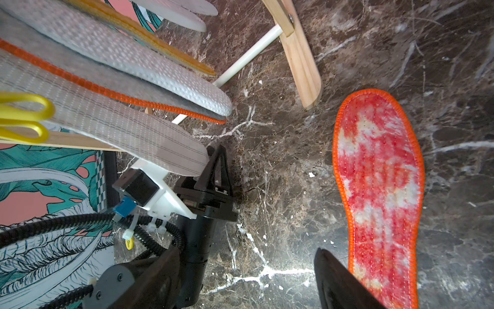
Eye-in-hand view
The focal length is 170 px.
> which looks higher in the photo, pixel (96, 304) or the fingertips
The fingertips are higher in the photo.
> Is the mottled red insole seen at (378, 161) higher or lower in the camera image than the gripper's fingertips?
The mottled red insole seen at (378, 161) is higher in the camera image.
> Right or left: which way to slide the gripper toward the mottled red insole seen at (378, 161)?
That's right.
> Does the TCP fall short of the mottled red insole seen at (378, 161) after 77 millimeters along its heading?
yes
